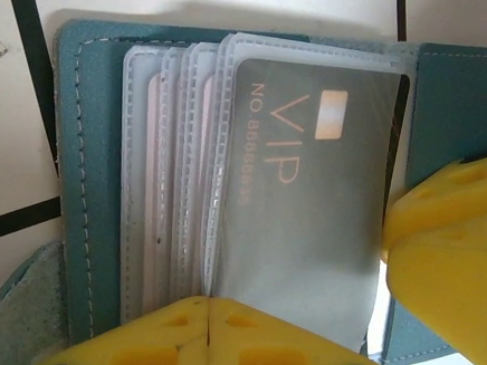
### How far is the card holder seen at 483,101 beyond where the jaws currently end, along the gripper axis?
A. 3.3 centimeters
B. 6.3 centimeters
B. 6.3 centimeters

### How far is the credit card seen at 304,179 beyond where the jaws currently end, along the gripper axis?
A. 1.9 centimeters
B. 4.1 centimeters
A. 1.9 centimeters

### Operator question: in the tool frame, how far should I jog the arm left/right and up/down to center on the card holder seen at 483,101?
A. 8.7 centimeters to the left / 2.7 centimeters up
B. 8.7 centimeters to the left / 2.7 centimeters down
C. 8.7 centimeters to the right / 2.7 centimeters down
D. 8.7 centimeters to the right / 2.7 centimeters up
D. 8.7 centimeters to the right / 2.7 centimeters up

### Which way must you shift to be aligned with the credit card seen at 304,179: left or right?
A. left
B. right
B. right

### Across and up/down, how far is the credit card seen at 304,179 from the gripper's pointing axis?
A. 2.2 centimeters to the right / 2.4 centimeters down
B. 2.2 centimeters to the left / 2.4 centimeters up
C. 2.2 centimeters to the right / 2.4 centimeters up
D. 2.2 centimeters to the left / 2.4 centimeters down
C. 2.2 centimeters to the right / 2.4 centimeters up

